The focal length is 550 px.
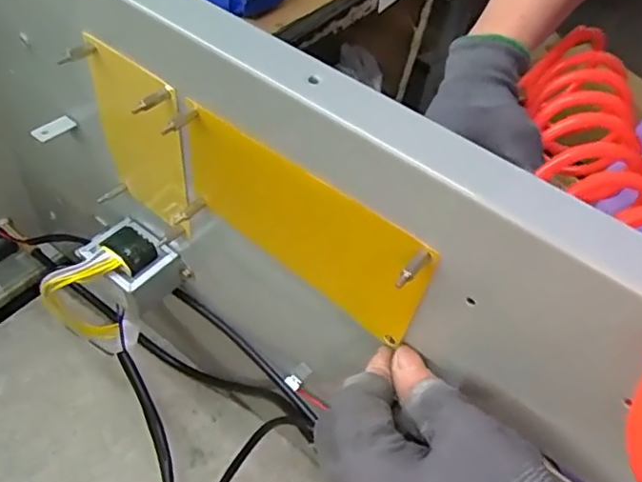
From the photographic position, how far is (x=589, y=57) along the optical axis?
41.1cm

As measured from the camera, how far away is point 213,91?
9.27 inches

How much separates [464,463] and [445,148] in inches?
4.45

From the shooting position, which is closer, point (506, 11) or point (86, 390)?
point (506, 11)

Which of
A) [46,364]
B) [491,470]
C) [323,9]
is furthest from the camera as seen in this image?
[323,9]

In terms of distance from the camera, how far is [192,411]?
0.450 meters

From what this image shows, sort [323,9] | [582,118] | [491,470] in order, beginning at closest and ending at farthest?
[491,470]
[582,118]
[323,9]

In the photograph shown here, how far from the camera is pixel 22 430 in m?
0.429

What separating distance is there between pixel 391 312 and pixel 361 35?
1.005 metres

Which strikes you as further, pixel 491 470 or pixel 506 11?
pixel 506 11

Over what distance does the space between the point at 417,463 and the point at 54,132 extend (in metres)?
0.276

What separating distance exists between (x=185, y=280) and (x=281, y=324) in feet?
0.238

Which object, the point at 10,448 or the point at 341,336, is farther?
the point at 10,448

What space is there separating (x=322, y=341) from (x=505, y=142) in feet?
0.560

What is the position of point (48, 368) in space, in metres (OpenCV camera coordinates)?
(-0.228, 0.106, 0.456)

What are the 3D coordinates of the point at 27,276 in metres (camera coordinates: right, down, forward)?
(-0.275, 0.033, 0.512)

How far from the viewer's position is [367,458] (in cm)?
20.6

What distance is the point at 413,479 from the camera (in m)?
0.198

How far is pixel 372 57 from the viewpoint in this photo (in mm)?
1191

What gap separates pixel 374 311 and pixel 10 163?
1.219 ft

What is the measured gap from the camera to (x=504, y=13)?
0.372m

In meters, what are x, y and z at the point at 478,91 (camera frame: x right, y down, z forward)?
(0.102, -0.097, 0.362)

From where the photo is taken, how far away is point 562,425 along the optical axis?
0.719 ft
